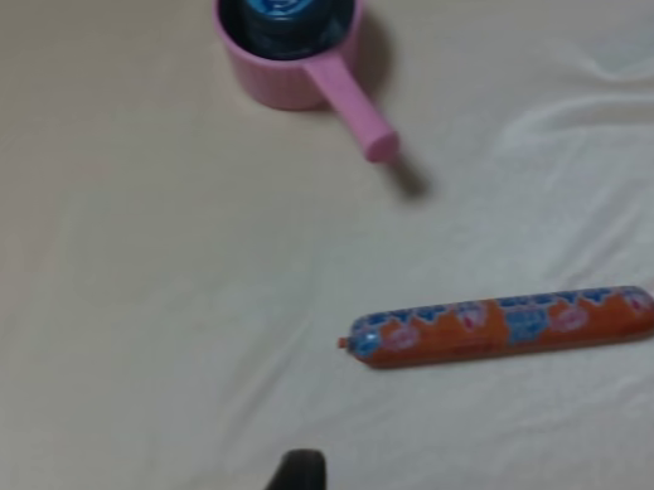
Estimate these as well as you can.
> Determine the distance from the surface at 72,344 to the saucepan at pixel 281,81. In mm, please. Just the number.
190
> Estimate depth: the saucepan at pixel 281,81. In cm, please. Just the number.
44.4
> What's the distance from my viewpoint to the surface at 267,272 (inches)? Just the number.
17.5
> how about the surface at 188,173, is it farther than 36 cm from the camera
yes
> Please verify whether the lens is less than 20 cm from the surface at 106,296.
no
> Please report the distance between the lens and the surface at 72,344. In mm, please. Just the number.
436
